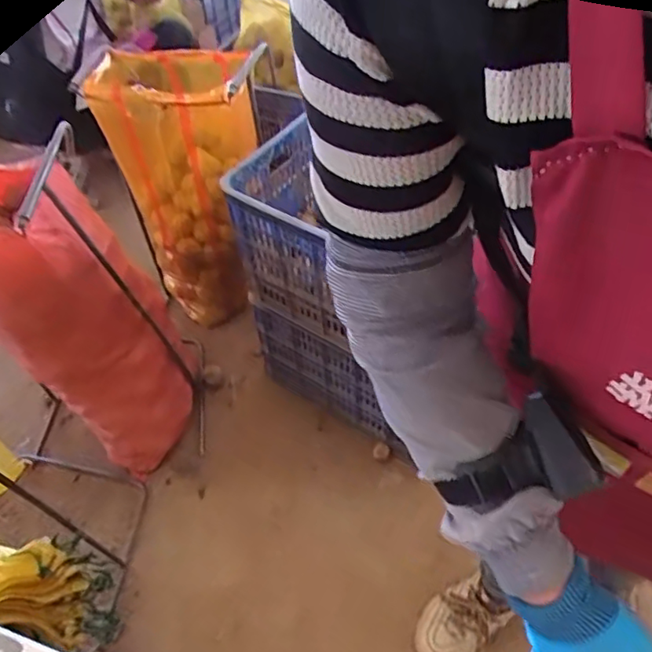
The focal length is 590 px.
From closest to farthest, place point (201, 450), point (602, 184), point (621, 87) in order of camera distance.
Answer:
point (621, 87), point (602, 184), point (201, 450)

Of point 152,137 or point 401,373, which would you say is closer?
point 401,373

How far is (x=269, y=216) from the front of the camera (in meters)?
1.009

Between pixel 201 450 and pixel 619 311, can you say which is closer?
pixel 619 311

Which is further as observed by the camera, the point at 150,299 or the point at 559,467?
the point at 150,299

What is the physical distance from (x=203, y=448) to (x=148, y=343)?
31.1 centimetres

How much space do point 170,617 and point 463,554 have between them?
617 mm

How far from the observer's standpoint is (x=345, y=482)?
4.473ft

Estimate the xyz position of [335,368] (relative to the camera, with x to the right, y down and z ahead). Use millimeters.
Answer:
(20, 95, 1320)

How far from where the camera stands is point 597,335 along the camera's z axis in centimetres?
26.8

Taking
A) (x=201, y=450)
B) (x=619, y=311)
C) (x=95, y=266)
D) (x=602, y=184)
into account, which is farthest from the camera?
(x=201, y=450)

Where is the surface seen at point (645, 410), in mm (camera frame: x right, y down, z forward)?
(150, 40, 279)

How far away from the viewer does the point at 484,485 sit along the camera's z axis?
15.49 inches

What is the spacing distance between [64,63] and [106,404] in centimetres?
95.3

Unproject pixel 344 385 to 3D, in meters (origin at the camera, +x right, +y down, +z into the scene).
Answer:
(0.042, 0.134, 1.346)

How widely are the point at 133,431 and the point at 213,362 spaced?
0.306 m

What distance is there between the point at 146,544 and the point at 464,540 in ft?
3.616

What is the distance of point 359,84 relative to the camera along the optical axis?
0.885 ft

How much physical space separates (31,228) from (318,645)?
0.907 meters

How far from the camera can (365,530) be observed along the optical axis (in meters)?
1.263

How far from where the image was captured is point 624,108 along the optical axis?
0.207 metres

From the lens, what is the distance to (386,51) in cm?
25.6

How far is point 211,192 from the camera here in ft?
4.628
